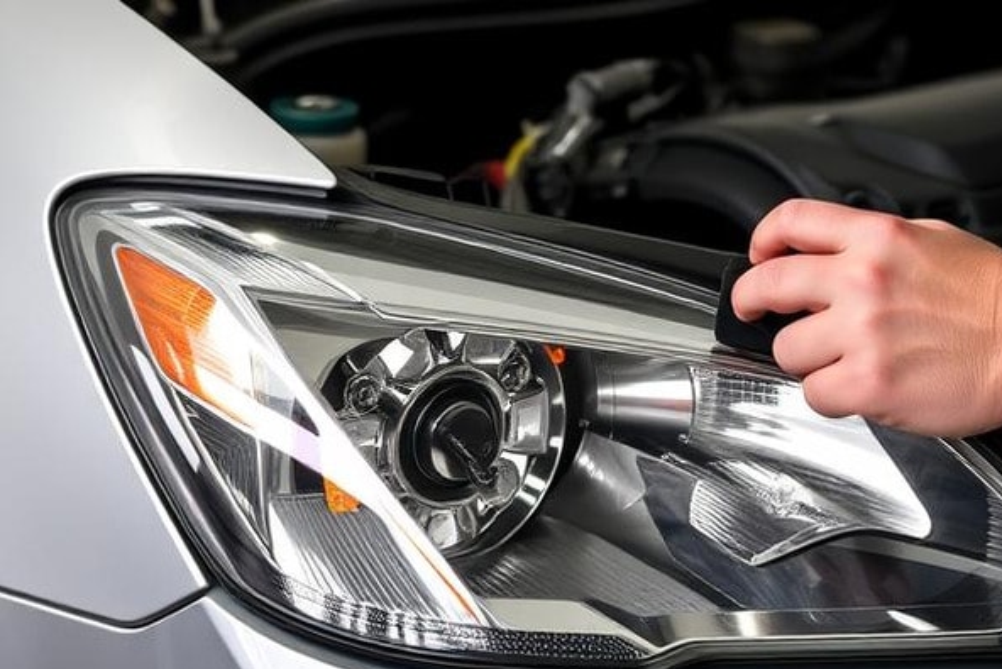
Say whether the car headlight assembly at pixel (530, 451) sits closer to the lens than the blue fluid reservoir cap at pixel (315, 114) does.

Yes.

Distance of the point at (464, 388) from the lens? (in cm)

Approx. 108.9cm.

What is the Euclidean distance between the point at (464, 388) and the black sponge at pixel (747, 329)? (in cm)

Approx. 11.7cm.

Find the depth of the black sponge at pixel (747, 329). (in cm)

Approx. 109.3cm.

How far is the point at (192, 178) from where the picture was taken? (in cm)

Approx. 108.1cm.

